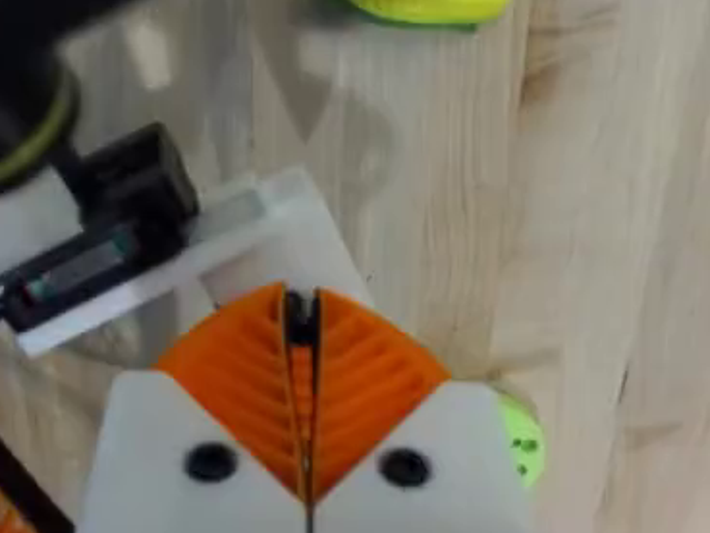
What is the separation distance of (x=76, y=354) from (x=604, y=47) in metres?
0.320

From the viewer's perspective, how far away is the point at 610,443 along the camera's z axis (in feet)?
1.538

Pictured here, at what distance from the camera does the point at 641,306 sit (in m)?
0.432

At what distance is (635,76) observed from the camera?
1.233 feet

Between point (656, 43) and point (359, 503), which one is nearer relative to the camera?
point (359, 503)

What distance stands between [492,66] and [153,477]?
0.289 meters

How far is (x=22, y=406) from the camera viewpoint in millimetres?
385

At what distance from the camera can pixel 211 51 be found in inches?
13.06

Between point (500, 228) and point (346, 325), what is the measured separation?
9.14 inches

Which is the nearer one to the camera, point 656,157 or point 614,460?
point 656,157

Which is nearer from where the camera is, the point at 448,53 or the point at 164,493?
the point at 164,493

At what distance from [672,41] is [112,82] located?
278 millimetres

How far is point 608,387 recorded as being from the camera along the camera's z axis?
451mm

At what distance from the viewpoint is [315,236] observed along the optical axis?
192 mm

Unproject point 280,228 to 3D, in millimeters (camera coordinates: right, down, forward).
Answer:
(-20, -10, 183)

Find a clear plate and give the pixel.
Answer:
(244, 236)

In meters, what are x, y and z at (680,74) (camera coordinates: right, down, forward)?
(0.165, -0.098, 0.380)

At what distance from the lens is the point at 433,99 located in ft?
1.183
